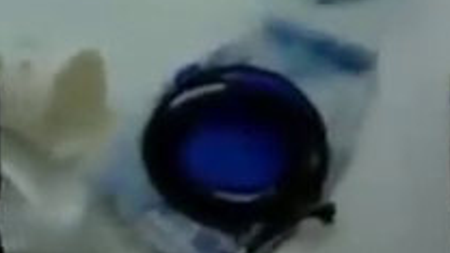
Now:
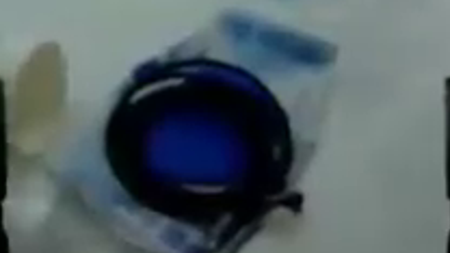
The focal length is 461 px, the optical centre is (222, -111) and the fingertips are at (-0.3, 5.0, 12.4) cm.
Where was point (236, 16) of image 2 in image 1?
[278, 22]
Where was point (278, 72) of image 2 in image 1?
[317, 79]
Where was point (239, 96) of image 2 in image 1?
[277, 103]
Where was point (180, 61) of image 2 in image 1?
[220, 67]
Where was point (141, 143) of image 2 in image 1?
[178, 150]
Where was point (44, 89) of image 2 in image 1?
[81, 95]
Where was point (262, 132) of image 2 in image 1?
[300, 141]
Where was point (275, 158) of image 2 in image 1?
[312, 168]
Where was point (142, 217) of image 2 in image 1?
[174, 224]
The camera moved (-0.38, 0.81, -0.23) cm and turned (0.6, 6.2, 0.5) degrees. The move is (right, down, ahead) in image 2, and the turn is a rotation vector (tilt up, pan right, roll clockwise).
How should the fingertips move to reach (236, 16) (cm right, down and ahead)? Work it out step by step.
Match in image 1: (278, 22)
Lens distortion: too large to triangulate
Depth ≈ 36.0 cm
Right of the camera ≈ 1.2 cm
Down from the camera ≈ 10.2 cm
From the fingertips = (right, down, depth) − fingertips = (1.2, 10.2, 36.0) − (-0.3, 5.0, 12.4) = (1.5, 5.2, 23.6) cm
Between the fingers? no
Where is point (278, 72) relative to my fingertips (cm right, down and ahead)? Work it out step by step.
Match in image 1: (317, 79)
Lens distortion: too large to triangulate
Depth ≈ 32.0 cm
Right of the camera ≈ 4.1 cm
Down from the camera ≈ 13.5 cm
From the fingertips = (right, down, depth) − fingertips = (4.1, 13.5, 32.0) − (-0.3, 5.0, 12.4) = (4.4, 8.5, 19.6) cm
Between the fingers? no
